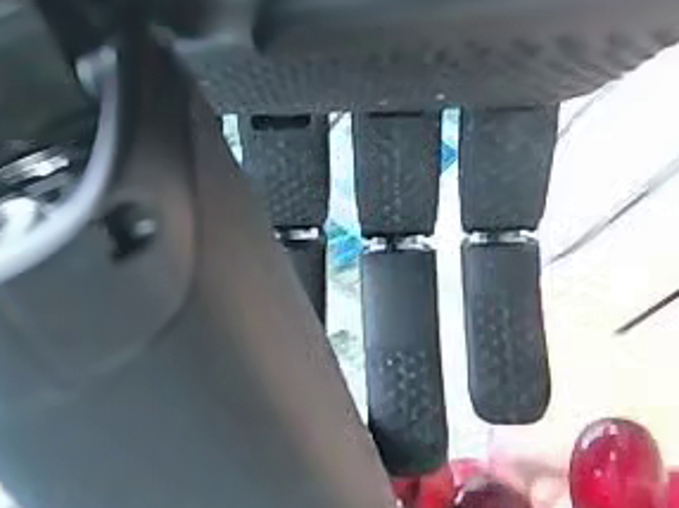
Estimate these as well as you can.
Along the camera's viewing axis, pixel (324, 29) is 0.06 m out.
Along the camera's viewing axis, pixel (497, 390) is 0.13 m out.
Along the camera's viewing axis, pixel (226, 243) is 0.06 m out.
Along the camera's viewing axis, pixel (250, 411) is 0.06 m out.
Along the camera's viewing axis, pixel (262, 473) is 0.07 m out.
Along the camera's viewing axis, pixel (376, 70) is 0.08 m out.
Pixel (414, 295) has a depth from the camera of 0.14 m.
